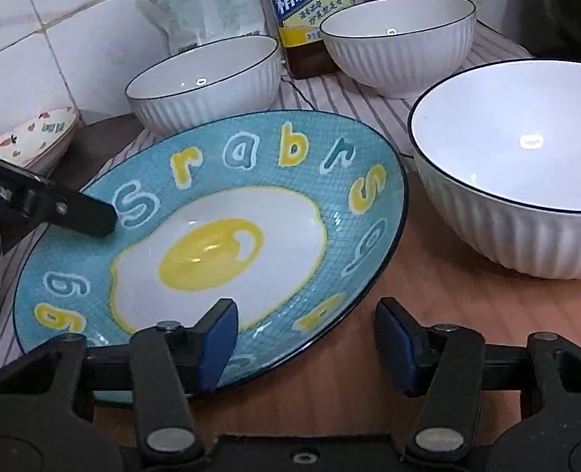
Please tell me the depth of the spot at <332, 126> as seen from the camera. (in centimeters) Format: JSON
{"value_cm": 25.1}
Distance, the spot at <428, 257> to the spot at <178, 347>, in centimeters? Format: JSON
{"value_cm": 13.4}
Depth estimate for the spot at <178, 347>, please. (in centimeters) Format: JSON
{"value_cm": 10.6}
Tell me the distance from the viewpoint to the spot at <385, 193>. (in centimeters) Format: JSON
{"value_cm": 20.1}
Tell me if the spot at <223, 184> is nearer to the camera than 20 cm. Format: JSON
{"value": false}
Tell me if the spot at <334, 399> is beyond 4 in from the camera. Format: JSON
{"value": true}
